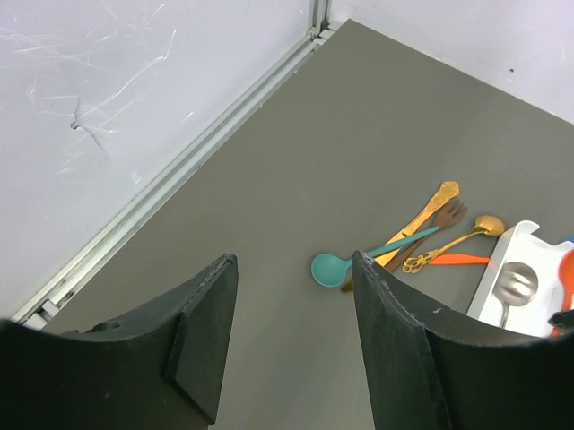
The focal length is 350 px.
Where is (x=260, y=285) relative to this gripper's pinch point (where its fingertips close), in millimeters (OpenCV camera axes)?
(-38, 64, 267)

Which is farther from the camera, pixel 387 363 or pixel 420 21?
pixel 420 21

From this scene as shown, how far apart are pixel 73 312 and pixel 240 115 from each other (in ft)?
1.177

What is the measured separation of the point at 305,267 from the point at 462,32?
0.445 meters

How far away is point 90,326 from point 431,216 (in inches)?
17.19

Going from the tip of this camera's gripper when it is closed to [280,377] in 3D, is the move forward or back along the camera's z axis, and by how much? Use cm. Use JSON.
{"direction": "forward", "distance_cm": 22.4}

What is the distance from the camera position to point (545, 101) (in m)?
0.545

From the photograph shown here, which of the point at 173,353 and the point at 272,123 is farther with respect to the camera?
the point at 272,123

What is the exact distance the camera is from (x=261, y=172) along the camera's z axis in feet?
1.597

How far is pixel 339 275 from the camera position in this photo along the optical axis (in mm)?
419

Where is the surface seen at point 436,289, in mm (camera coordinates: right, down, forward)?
(175, 90, 422)

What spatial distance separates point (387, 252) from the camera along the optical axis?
0.435m

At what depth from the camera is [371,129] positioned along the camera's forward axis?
52.7cm

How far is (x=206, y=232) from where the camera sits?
1.461 feet

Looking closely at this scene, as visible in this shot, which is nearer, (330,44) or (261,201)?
(261,201)

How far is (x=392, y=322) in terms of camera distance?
0.086 metres

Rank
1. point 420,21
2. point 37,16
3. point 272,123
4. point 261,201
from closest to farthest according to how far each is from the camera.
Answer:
point 37,16
point 261,201
point 272,123
point 420,21

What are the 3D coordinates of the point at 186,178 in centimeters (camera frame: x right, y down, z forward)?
(-14.8, -5.2, 49.3)

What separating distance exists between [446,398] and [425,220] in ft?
1.401

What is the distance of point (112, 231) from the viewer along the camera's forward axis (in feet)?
1.583

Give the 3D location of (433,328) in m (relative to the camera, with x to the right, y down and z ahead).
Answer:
(0.029, 0.023, 0.070)

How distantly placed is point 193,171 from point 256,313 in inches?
8.61

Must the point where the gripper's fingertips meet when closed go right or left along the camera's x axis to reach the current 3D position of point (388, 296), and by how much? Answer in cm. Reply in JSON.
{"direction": "right", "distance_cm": 2.5}

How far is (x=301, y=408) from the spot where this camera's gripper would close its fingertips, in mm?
279

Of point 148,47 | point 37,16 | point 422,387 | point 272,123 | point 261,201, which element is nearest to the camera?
point 422,387

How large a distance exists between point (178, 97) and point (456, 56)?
0.451 metres

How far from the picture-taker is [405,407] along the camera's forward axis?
0.076 metres
